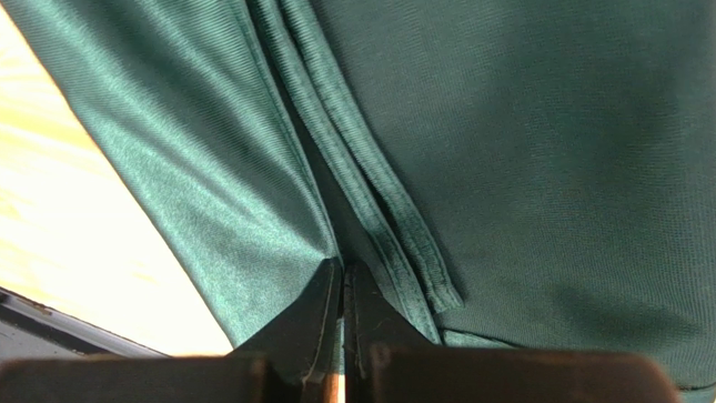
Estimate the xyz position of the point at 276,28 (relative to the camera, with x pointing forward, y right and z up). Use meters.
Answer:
(0.111, -0.019, 0.040)

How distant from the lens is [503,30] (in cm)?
9.7

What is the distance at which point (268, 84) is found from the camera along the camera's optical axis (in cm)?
11.9

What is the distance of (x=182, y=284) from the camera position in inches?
7.84

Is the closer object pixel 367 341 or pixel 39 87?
pixel 367 341

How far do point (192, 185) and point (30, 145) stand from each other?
85 millimetres

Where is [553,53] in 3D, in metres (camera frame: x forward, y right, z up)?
(0.096, 0.039, 0.029)

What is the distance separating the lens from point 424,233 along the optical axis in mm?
131

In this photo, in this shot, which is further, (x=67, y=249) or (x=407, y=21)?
(x=67, y=249)

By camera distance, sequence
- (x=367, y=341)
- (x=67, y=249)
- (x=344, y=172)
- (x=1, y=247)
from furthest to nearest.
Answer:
1. (x=1, y=247)
2. (x=67, y=249)
3. (x=344, y=172)
4. (x=367, y=341)

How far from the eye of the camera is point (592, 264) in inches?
4.59

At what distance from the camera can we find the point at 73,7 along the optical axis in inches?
4.91

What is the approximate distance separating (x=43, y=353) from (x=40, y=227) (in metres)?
0.136

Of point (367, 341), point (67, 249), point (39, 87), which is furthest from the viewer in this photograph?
point (67, 249)

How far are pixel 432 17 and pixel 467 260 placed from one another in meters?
0.064

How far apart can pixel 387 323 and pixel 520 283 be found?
53mm

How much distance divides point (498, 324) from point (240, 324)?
9.4cm

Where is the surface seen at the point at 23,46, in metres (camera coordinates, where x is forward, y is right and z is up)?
(0.151, -0.108, 0.050)

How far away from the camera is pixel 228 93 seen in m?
0.127

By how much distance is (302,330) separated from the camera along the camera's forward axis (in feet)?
0.287

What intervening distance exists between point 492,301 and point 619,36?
0.076 meters

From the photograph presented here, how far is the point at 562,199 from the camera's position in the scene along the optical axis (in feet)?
0.366
